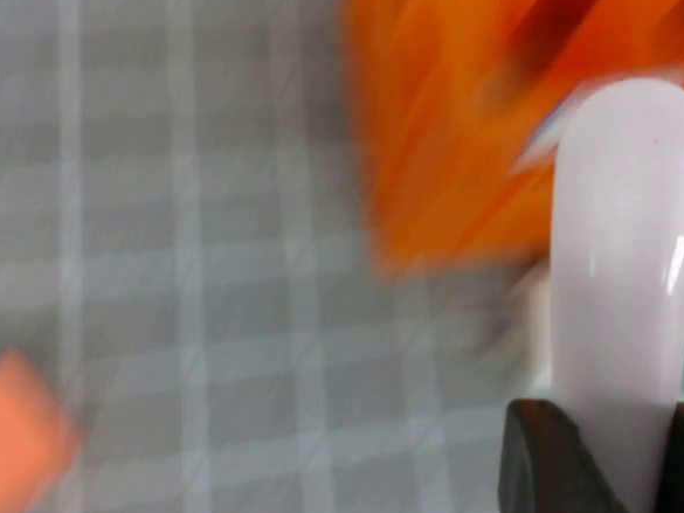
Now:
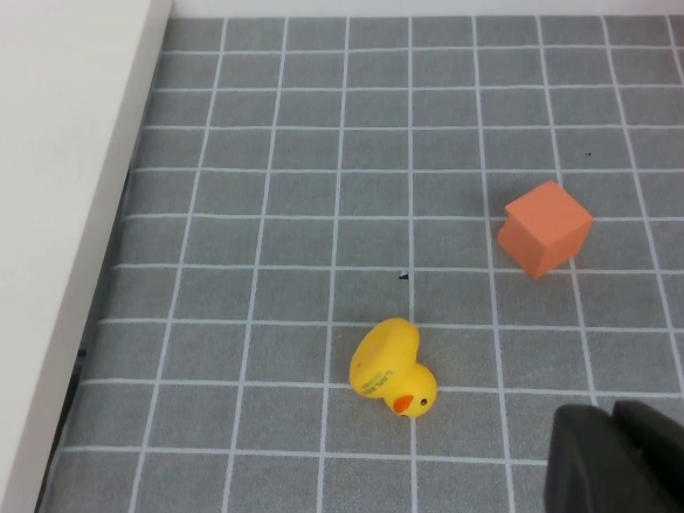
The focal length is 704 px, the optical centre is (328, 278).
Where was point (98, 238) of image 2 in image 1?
out of view
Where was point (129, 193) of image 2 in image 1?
out of view
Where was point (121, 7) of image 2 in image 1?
out of view
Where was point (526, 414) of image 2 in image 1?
out of view
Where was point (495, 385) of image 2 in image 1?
out of view
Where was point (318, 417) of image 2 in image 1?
out of view
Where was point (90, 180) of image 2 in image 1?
out of view
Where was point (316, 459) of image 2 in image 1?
out of view
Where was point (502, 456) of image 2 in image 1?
out of view
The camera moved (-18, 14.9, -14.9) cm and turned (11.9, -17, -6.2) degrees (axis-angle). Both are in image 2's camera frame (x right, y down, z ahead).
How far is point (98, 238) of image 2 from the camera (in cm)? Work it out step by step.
Match in image 1: out of view, so can't triangulate
Estimated depth: about 45.7 cm
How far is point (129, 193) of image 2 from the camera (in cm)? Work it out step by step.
Match in image 1: out of view, so can't triangulate
Estimated depth: about 50.0 cm
